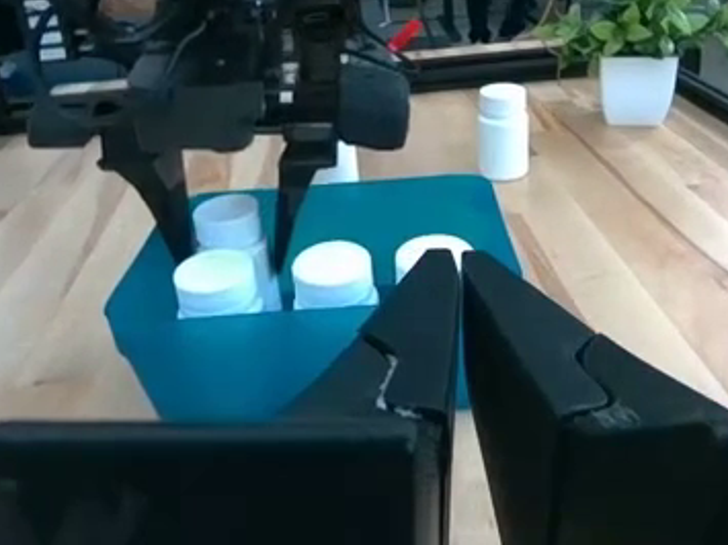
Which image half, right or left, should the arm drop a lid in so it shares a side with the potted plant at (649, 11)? right
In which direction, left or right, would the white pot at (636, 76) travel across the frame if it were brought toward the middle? left
